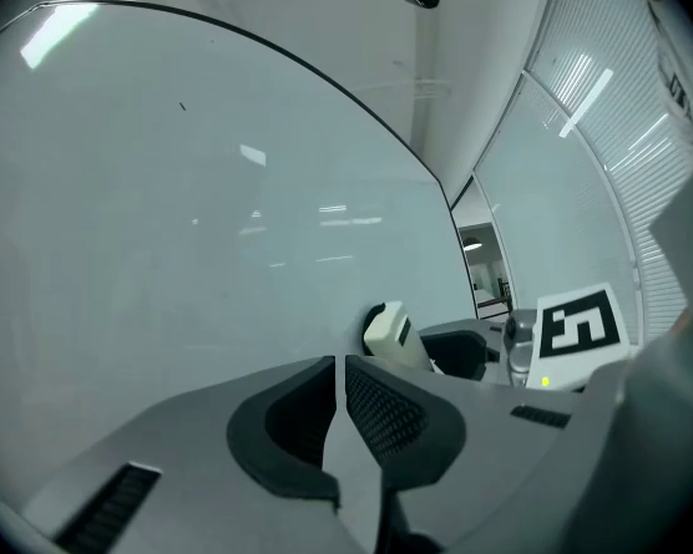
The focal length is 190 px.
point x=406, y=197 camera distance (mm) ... 352
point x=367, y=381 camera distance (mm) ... 85
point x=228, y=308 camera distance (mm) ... 103
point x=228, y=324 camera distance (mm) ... 101
